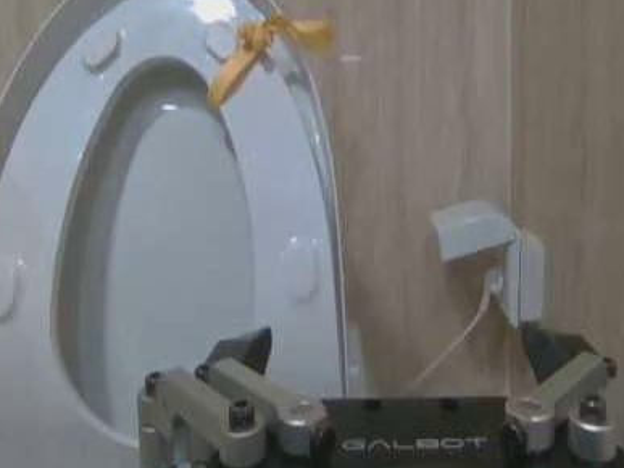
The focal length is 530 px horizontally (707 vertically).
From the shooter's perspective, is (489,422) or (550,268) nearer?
(489,422)

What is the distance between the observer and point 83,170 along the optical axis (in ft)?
1.93

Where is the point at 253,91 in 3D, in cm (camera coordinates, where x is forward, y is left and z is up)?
(57.0, 6.1, 11.7)

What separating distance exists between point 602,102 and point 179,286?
1.659 feet

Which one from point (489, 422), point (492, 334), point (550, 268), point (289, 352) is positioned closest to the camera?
point (489, 422)

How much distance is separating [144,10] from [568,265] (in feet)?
1.87

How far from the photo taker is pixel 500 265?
0.79 meters

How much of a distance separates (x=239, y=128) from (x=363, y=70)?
368 mm

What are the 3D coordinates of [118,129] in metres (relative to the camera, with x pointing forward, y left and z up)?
(0.608, 0.213, 0.089)

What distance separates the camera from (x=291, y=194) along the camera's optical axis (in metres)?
0.55

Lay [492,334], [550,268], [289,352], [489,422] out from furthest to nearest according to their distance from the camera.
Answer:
[492,334], [550,268], [289,352], [489,422]

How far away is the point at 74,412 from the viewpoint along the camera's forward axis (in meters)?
0.56

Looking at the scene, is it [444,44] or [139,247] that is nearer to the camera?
[139,247]

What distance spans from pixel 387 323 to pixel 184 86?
48.8 cm

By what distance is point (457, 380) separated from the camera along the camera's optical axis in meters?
0.91

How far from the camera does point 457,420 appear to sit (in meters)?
0.14

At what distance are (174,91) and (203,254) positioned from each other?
0.14 metres

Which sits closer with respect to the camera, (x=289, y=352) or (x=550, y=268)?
(x=289, y=352)

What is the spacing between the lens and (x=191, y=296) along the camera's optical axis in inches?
24.36

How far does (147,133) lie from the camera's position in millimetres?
621

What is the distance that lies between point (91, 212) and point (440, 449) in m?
0.55

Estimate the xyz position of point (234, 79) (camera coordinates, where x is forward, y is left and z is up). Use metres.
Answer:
(0.569, 0.082, 0.125)

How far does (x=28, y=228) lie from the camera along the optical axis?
578 millimetres
